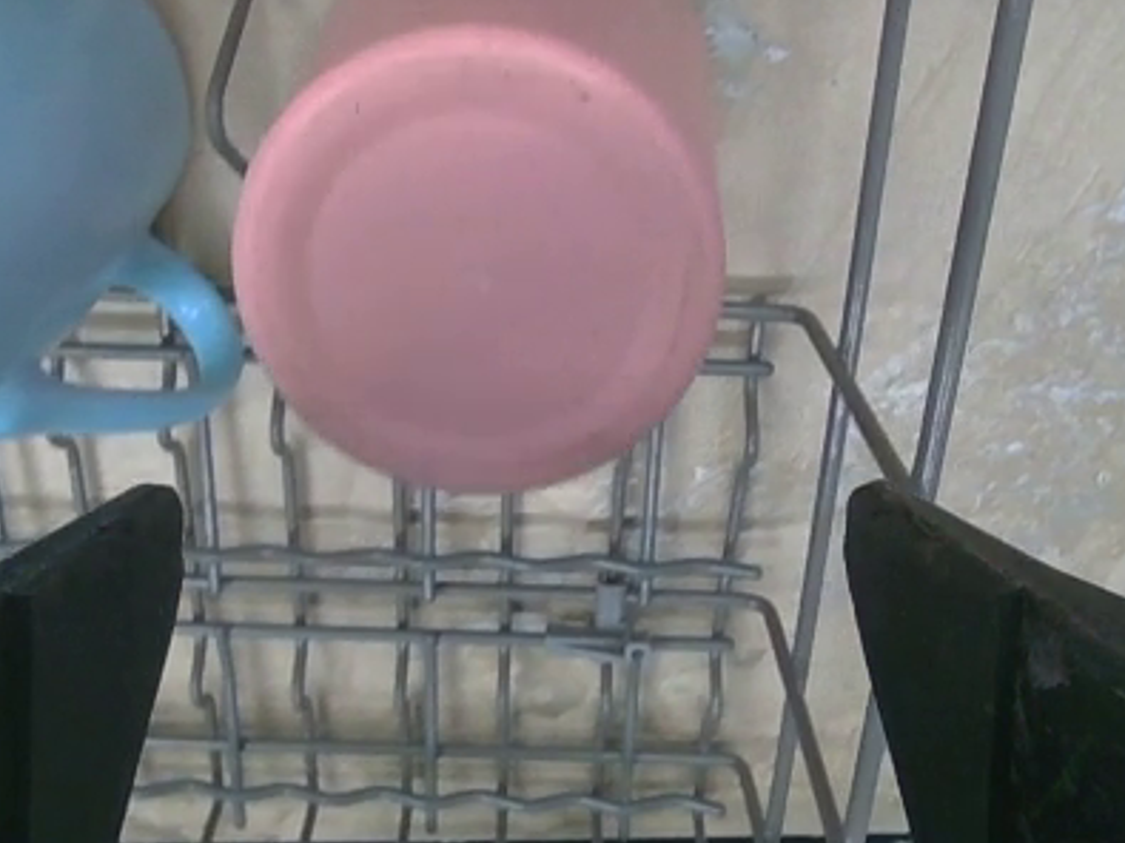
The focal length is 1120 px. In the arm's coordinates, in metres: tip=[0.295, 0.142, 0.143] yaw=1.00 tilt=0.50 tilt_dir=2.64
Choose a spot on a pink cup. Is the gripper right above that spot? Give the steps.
Pink cup: pixel (479, 226)
Where the gripper would land: (511, 509)
Offset right in the picture ~ -0.002 m
Offset up in the picture ~ 0.039 m
Picture right, in the arm's axes = (cos(yaw), sin(yaw)) = (cos(1.00), sin(1.00)) = (0.540, 0.841)
Picture up, in the arm's axes = (-sin(yaw), cos(yaw)) = (-0.841, 0.540)
Move = offset right * picture right + offset up * picture up = -0.002 * (0.540, 0.841) + 0.039 * (-0.841, 0.540) = (-0.034, 0.019) m
Target = tip + move = (0.295, 0.142) + (-0.034, 0.019) = (0.261, 0.161) m
Length of the move = sqrt((-0.034)**2 + 0.019**2) = 0.039 m
Lined up (within 0.02 m)? 0.039 >= 0.02, so no
